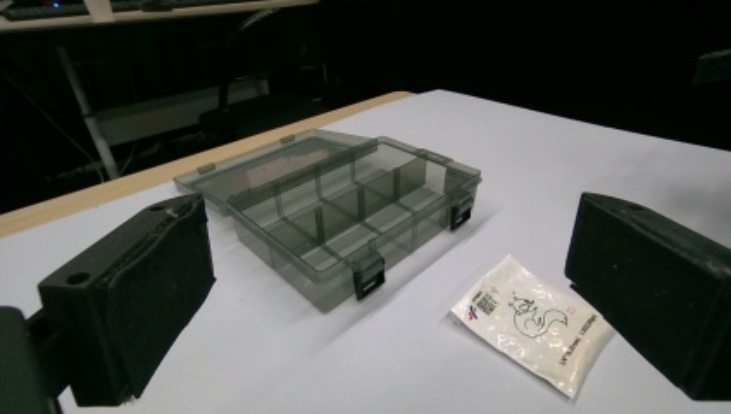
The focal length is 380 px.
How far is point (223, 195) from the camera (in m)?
0.387
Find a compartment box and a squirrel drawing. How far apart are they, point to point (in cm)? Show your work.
Compartment box: pixel (361, 195), depth ~ 33.9 cm
Squirrel drawing: pixel (531, 323), depth ~ 24.9 cm
Offset across the image ~ 14.5 cm
Depth offset = 33.9 - 24.9 = 9.0 cm
Distance = sqrt(offset across the image**2 + depth offset**2) = sqrt(14.5**2 + 9.0**2) = 17.1 cm
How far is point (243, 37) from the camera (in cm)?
119.9
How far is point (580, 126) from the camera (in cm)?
55.6
